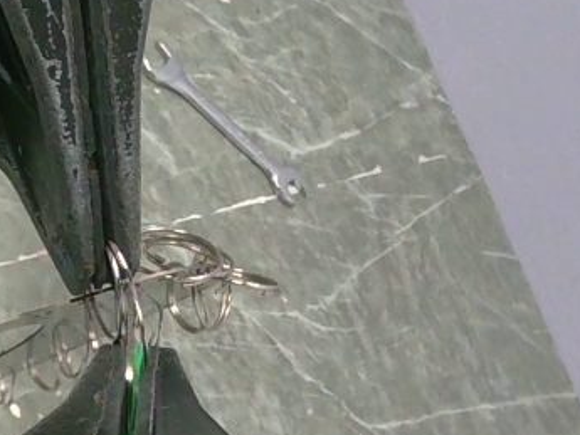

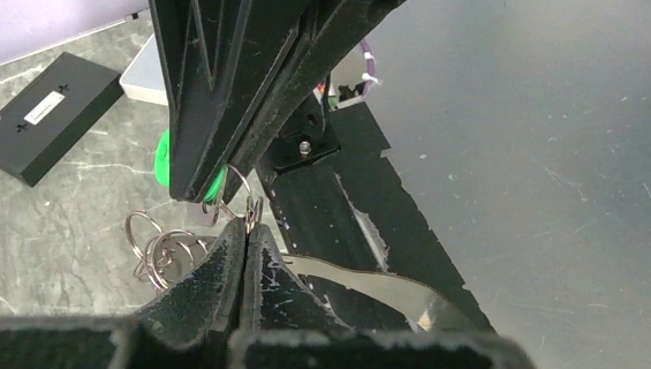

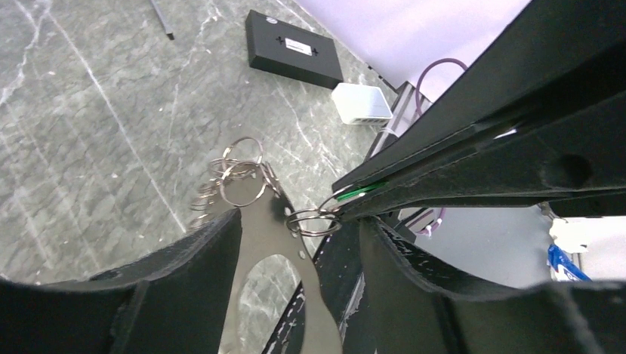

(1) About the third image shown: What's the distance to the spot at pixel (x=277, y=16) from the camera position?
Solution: 577 mm
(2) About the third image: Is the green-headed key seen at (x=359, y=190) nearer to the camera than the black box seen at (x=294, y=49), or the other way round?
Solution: The green-headed key
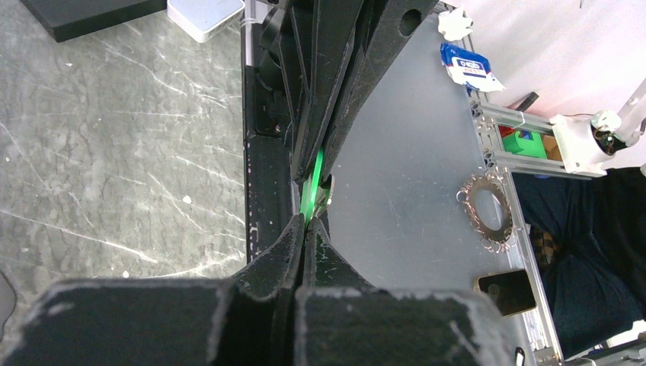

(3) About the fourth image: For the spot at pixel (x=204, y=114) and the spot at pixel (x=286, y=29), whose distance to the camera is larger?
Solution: The spot at pixel (x=204, y=114)
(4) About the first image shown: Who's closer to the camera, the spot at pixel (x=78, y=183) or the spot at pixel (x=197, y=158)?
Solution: The spot at pixel (x=78, y=183)
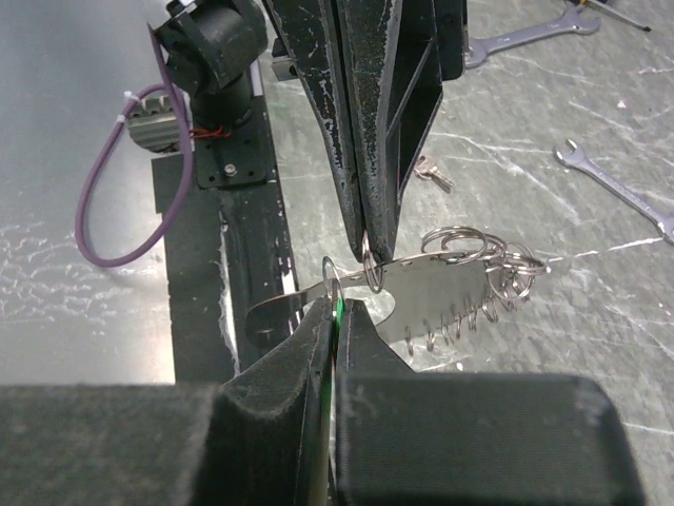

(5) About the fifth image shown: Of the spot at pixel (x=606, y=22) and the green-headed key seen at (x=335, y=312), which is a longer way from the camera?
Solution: The spot at pixel (x=606, y=22)
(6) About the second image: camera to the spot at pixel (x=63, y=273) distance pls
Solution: 436 mm
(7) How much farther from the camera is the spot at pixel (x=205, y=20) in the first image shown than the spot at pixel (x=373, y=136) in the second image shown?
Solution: 115 mm
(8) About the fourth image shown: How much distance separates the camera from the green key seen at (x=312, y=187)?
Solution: 146 mm
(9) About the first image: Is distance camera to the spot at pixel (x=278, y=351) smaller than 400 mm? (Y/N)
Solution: N
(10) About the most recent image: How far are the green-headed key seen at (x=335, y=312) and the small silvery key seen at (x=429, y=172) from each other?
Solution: 400 mm
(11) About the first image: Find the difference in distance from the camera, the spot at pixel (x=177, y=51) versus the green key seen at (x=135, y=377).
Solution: 458 mm
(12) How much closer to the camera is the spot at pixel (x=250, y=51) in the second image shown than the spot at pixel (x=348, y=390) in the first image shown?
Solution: 450 mm
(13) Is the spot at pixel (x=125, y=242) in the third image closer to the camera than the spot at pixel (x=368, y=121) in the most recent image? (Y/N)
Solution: N
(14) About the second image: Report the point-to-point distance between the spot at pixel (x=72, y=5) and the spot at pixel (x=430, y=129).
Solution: 513 mm
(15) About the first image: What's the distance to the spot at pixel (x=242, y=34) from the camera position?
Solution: 636 mm
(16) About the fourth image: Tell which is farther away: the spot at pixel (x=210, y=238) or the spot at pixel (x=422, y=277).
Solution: The spot at pixel (x=422, y=277)
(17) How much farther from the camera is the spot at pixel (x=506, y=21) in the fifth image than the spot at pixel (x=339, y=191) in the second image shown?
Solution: 132 mm
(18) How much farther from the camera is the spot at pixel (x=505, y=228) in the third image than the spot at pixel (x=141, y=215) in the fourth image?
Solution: 262 mm
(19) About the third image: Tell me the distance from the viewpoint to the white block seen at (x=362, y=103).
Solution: 554 mm
